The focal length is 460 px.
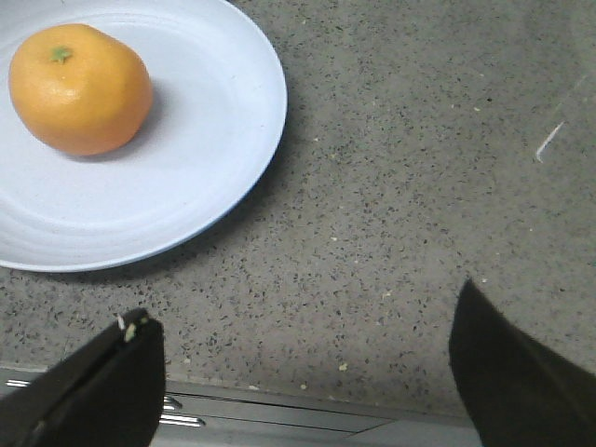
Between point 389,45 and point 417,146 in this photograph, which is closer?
point 417,146

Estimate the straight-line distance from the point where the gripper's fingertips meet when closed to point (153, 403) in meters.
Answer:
0.04

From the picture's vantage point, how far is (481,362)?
9.8 centimetres

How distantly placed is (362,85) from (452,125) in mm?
69

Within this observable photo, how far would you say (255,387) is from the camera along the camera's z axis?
22.9 centimetres

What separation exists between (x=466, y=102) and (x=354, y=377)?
0.691 ft

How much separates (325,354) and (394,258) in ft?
0.23

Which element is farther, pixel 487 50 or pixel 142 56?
pixel 487 50

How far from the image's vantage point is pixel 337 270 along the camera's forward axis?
26.2 centimetres

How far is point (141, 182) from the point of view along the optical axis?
281 mm

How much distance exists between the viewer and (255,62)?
310 mm

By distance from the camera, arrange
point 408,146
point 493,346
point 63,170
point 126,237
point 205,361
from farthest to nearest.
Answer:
point 408,146
point 63,170
point 126,237
point 205,361
point 493,346

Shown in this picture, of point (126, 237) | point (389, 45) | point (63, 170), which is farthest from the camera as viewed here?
point (389, 45)

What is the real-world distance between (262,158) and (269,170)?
2.9cm

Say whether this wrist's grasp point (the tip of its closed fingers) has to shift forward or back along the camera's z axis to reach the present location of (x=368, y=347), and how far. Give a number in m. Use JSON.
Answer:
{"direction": "forward", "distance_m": 0.126}

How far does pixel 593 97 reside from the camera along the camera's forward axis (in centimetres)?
34.2

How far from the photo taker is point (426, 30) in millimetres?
367

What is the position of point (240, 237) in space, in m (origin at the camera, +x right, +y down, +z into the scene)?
(-0.032, 0.015, 0.270)

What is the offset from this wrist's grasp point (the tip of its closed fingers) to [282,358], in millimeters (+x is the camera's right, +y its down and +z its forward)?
(-9, 43, 120)

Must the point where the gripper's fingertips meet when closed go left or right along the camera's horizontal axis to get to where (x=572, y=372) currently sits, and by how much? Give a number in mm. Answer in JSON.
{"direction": "right", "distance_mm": 45}

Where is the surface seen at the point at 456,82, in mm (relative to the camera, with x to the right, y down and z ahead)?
(119, -96, 341)

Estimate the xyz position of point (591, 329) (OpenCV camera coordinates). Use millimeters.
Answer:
(164, 64, 255)

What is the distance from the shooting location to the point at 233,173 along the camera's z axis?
278mm

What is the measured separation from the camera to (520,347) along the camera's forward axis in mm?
87

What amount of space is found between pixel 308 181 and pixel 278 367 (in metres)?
0.12

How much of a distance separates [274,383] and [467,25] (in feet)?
1.03

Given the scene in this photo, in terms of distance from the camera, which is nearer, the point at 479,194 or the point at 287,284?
the point at 287,284
